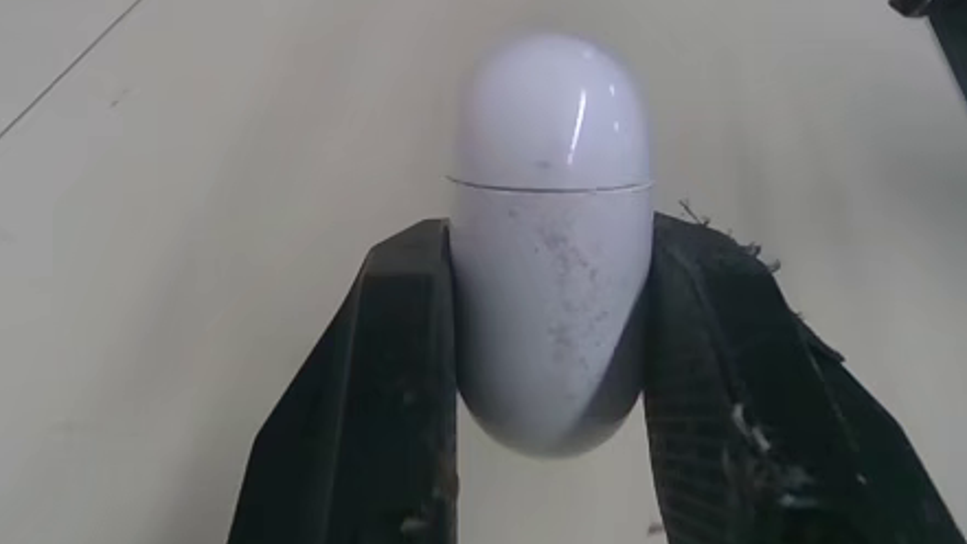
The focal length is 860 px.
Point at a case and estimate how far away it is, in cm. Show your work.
Position in the image: (549, 238)
Edge pixels: (551, 36), (551, 457)
Apparent size = 457 − 36 = 421 px
Actual size ≈ 4.0 cm
Depth = focal length × actual size / apparent size = 860 × 4.0 / 421 = 8.2 cm
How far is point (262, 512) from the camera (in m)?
0.06
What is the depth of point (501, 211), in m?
0.08
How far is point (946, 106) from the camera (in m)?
0.46
